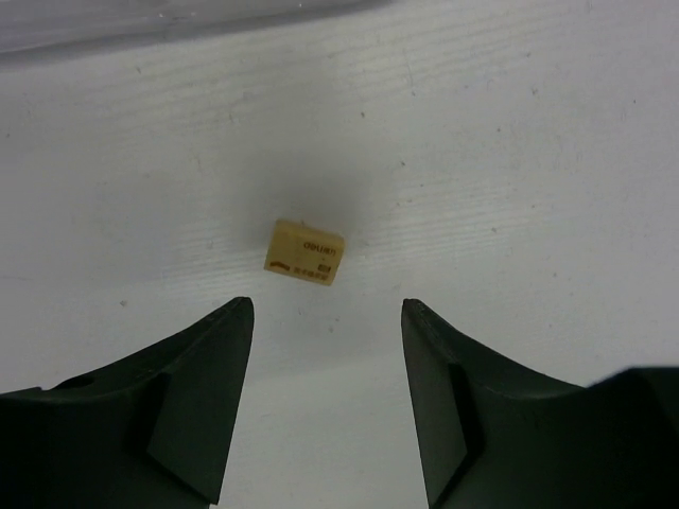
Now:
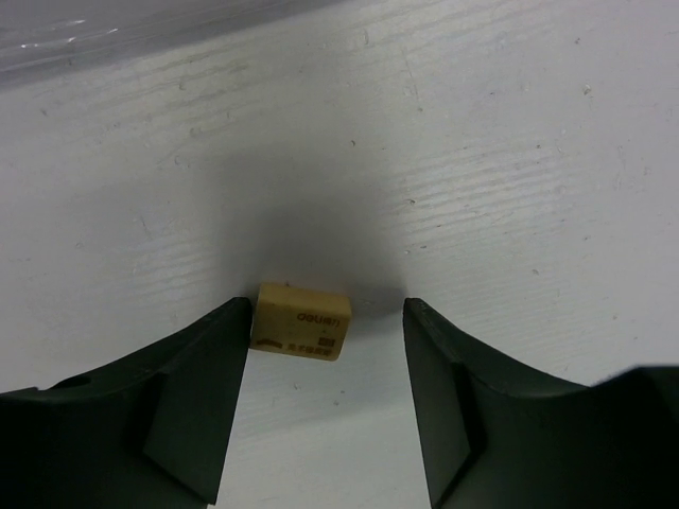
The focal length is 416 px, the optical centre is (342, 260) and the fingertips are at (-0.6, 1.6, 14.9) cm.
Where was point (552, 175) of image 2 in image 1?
[509, 153]
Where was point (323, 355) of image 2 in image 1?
[320, 280]
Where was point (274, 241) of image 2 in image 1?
[292, 186]
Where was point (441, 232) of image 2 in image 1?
[424, 190]
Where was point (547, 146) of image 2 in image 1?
[506, 130]
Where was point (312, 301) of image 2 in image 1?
[316, 234]
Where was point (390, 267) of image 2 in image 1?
[381, 215]
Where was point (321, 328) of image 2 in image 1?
[321, 256]
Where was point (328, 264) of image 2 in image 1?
[332, 208]
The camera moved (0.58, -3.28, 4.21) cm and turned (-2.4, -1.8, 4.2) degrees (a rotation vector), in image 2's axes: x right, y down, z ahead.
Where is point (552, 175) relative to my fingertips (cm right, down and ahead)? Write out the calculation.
Match in image 1: (509, 153)
Lens distortion: small
Corrected for the turn = (509, 153) rotated by (2.4, 1.8, -4.2) degrees = (517, 120)
Disparity in y = 120 - 175 = -55 px
Pixels from centre = 120 - 260 = -140 px
Depth = (focal length * move down - pixels from centre * move ahead) / disparity = (416 * (-3.28) - (-140) * 4.21) / (-55) = (-1364.48 - (-589.4)) / (-55) = -775.08 / (-55) = 14.1 cm
Right of the camera = (x - centre x) * depth / focal length = (552 - 342) * 14.1 / 416 = 7.1 cm
Down from the camera = (y - centre y) * depth / focal length = (175 - 260) * 14.1 / 416 = -2.9 cm
Offset = (right, down, depth) - fingertips = (7.1, -2.9, 14.1) - (-0.6, 1.6, 14.9) = (7.7, -4.5, -0.8) cm
Between the fingers? no
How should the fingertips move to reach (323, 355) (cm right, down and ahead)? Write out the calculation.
Match in image 1: (320, 280)
Lens distortion: small
Corrected for the turn = (320, 280) rotated by (2.4, 1.8, -4.2) degrees = (334, 264)
Disparity in y = 264 - 355 = -91 px
Pixels from centre = 264 - 260 = 4 px
Depth = (focal length * move down - pixels from centre * move ahead) / disparity = (416 * (-3.28) - 4 * 4.21) / (-91) = (-1364.48 - 16.84) / (-91) = -1381.32 / (-91) = 15.2 cm
Right of the camera = (x - centre x) * depth / focal length = (323 - 342) * 15.2 / 416 = -0.7 cm
Down from the camera = (y - centre y) * depth / focal length = (355 - 260) * 15.2 / 416 = 3.5 cm
Offset = (right, down, depth) - fingertips = (-0.7, 3.5, 15.2) - (-0.6, 1.6, 14.9) = (-0.1, 1.9, 0.3) cm
Between the fingers? maybe
